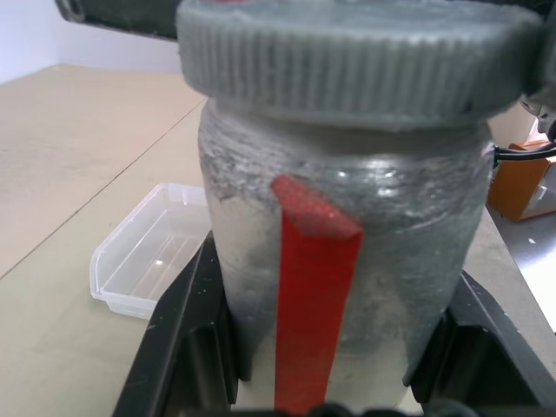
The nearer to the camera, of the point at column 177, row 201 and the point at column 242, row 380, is the point at column 242, row 380.
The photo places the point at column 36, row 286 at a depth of 253 millimeters.
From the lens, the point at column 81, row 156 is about 407 millimeters away.
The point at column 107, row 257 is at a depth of 229 millimeters.
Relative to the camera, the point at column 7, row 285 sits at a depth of 253 millimeters.
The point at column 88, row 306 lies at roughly 238 millimeters from the camera.
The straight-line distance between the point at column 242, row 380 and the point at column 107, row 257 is 191 millimeters.
